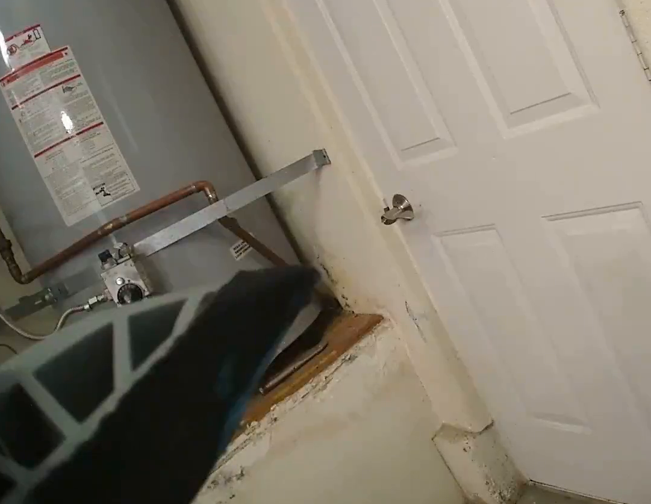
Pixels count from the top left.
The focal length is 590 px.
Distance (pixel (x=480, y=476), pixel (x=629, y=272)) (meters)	0.87
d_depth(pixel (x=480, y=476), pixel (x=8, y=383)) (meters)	1.52
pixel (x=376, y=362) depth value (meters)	1.60
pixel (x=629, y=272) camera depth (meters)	0.94
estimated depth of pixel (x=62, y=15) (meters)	1.43
